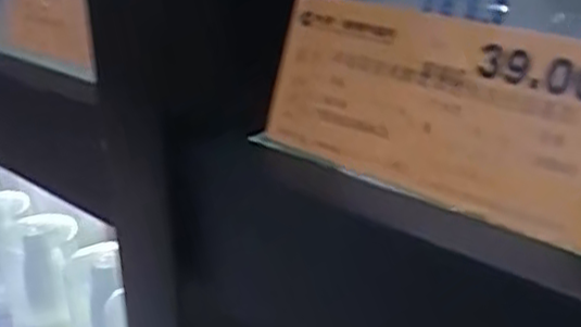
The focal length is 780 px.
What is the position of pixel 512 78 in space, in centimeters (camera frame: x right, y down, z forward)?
(4.5, -1.7, 15.8)

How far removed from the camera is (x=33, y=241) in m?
0.418

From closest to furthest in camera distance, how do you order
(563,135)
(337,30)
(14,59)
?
(563,135) < (337,30) < (14,59)

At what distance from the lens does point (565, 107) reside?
149 mm

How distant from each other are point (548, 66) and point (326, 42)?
2.32 inches

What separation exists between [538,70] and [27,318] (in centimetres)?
35.9

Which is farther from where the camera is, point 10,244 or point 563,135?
point 10,244

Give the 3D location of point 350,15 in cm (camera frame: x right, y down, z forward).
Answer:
(1.5, -3.6, 19.1)

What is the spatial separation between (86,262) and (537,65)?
290 millimetres

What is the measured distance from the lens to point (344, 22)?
190mm

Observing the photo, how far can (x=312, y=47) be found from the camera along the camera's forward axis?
195mm

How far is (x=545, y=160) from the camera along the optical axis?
0.152 m

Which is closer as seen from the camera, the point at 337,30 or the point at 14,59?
the point at 337,30

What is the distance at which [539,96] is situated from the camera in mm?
153

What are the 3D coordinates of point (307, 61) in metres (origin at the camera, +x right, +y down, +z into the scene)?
(0.004, -0.026, 0.196)

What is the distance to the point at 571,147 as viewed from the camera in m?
0.148

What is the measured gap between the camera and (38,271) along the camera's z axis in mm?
418

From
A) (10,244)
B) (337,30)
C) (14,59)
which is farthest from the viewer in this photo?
(10,244)

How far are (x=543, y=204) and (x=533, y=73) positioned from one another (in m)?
0.026

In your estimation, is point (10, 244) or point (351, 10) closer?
point (351, 10)

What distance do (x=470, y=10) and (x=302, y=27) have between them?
4.4 centimetres

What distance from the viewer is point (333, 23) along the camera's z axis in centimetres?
19.2

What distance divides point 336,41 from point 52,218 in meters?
0.283
